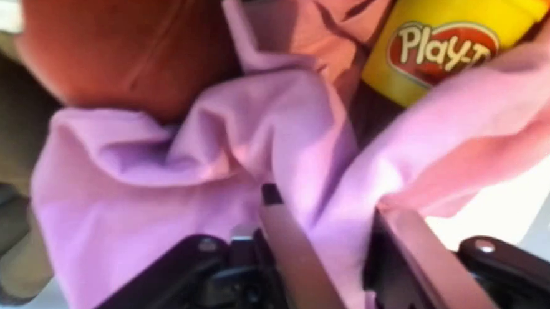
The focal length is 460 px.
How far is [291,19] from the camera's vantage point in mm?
154

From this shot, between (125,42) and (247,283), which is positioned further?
(125,42)

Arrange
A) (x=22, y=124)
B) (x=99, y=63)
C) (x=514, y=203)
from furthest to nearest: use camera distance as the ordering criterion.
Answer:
(x=514, y=203) > (x=22, y=124) > (x=99, y=63)

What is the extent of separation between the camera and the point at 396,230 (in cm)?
12.5

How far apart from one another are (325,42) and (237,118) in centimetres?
4.8

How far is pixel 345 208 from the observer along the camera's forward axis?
126mm

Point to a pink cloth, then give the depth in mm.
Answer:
[165, 217], 147 mm

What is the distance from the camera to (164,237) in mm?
148

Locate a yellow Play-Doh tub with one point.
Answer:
[452,27]

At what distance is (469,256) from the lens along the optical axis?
0.125m

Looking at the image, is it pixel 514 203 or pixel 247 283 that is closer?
pixel 247 283

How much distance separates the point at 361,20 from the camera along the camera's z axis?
0.527ft

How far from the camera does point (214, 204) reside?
14.4 centimetres

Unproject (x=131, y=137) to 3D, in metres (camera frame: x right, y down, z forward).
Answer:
(-0.046, -0.005, 0.142)

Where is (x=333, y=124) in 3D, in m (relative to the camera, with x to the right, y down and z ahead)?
(0.016, -0.008, 0.130)

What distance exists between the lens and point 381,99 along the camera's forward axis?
172mm

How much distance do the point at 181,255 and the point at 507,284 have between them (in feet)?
0.262
